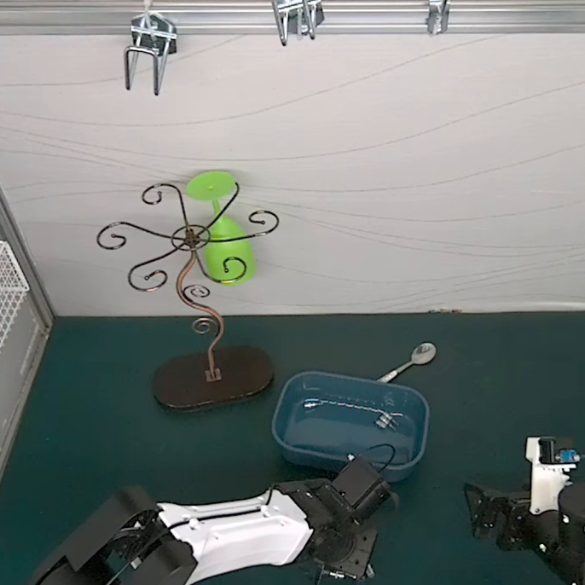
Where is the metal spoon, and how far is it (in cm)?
(424, 352), 116.2 cm
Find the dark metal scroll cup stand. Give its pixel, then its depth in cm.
(189, 386), 109.3 cm
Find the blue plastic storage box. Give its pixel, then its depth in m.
(316, 417), 1.105 m
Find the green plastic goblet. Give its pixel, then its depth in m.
(228, 258), 0.846 m
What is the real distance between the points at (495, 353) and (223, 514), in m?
0.758
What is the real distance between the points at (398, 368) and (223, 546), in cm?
67.1
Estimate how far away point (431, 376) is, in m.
1.154
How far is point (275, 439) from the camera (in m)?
0.980
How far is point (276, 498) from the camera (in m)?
0.646
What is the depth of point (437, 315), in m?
1.269
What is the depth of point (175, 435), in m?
1.085
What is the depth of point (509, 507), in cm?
74.5
